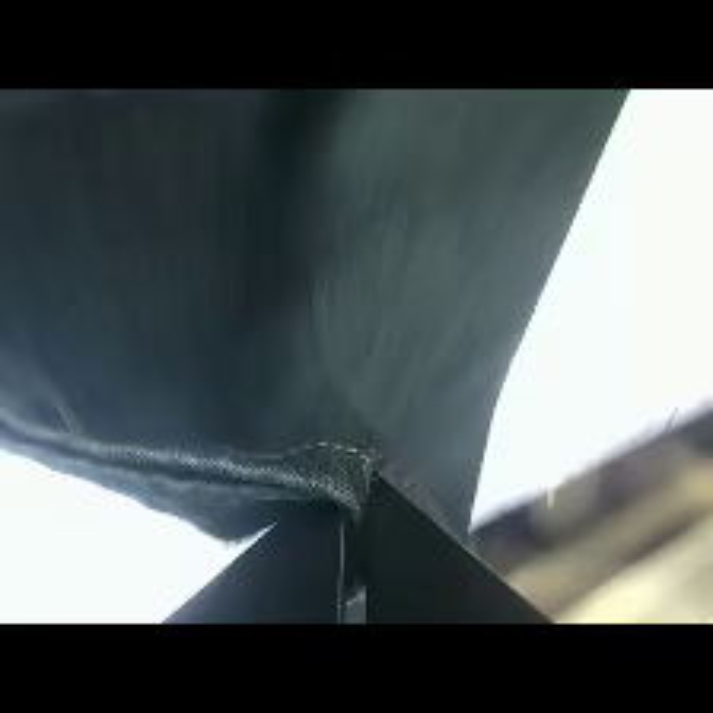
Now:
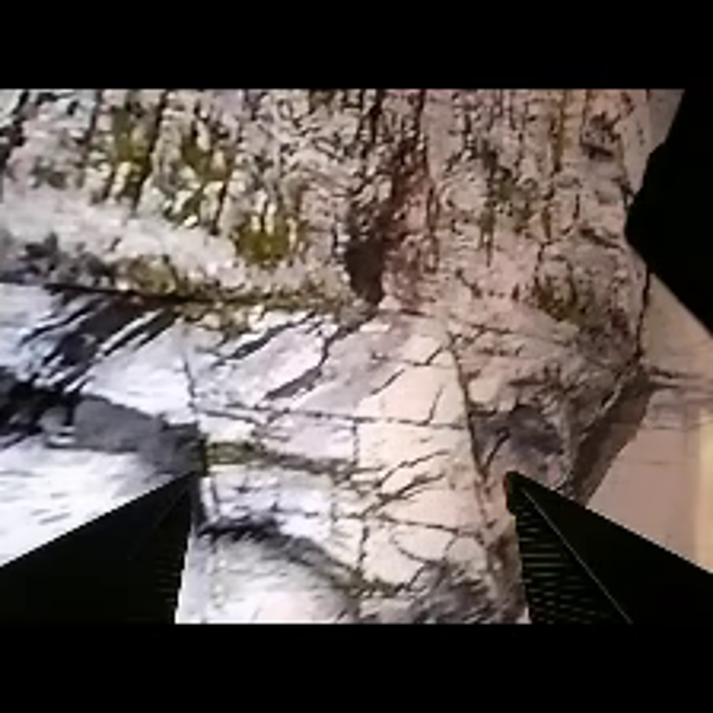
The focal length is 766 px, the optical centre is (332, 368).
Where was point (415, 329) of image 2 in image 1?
out of view
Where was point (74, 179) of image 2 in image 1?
out of view
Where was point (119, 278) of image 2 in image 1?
out of view
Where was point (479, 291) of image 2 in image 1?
out of view
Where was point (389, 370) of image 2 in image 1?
out of view
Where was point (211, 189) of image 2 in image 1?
out of view
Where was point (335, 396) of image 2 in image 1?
out of view
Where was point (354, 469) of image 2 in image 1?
out of view
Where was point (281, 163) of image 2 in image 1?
out of view
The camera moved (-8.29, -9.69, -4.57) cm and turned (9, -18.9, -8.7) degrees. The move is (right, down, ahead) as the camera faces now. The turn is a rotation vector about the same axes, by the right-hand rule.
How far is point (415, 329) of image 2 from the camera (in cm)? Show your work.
Same point in image 1: out of view, so can't triangulate
Depth by eye ~ 31.5 cm
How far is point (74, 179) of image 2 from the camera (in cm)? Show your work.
Same point in image 1: out of view, so can't triangulate
Depth by eye ~ 28.0 cm
